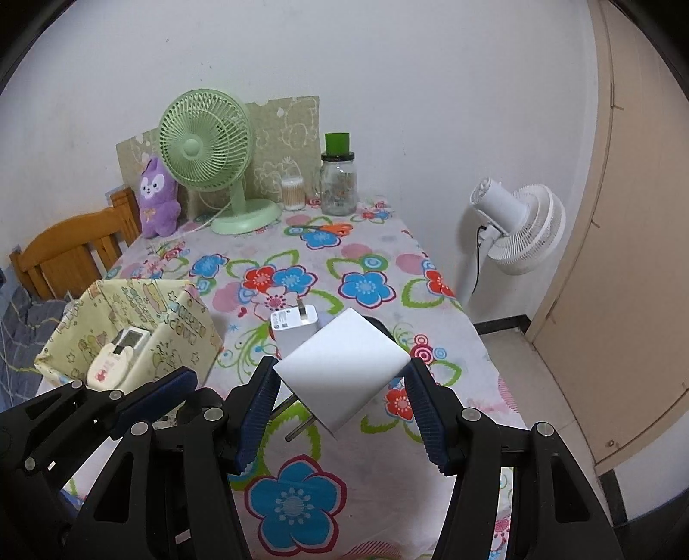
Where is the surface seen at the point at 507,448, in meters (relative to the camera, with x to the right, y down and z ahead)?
(0.051, 0.047, 0.060)

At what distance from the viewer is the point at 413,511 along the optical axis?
159 mm

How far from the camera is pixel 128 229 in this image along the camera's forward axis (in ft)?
1.934

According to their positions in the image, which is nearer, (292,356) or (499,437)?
(499,437)

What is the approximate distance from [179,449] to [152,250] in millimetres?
623

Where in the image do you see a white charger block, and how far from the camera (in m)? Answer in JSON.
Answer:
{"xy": [342, 371], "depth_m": 0.104}

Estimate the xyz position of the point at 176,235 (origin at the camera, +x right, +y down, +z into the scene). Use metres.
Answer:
(-0.418, -0.151, 0.564)

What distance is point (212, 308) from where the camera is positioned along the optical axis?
35.5 centimetres

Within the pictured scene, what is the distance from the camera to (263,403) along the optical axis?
0.092 m

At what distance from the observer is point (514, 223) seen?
1.923 ft

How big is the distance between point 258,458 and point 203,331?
0.469ft

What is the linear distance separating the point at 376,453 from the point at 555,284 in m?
1.242

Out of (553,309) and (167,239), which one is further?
(553,309)

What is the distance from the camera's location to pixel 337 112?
55.0 cm

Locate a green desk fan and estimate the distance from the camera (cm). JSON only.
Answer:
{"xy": [207, 151], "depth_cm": 38.1}

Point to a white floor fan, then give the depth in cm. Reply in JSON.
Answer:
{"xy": [517, 228], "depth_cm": 58.7}

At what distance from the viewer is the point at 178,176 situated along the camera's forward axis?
1.407 feet

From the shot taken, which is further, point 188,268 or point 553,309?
point 553,309

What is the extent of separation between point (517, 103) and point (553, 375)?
47.94 inches

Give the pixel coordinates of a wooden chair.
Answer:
[65, 259]

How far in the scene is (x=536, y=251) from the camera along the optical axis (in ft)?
1.713
